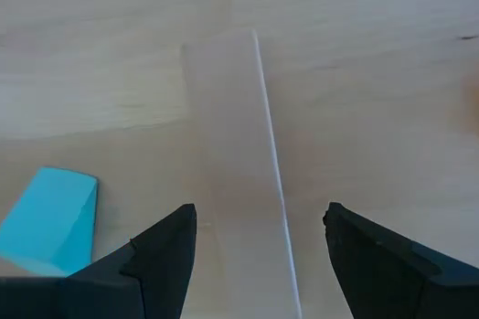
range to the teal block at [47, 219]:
13.3 cm
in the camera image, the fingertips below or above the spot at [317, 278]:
above
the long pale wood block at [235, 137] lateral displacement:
left: 0.7 cm
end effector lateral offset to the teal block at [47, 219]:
left: 9.2 cm
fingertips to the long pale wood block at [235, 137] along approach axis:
3.0 cm
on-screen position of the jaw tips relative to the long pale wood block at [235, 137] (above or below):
below
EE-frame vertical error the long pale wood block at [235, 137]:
up: 2.3 cm
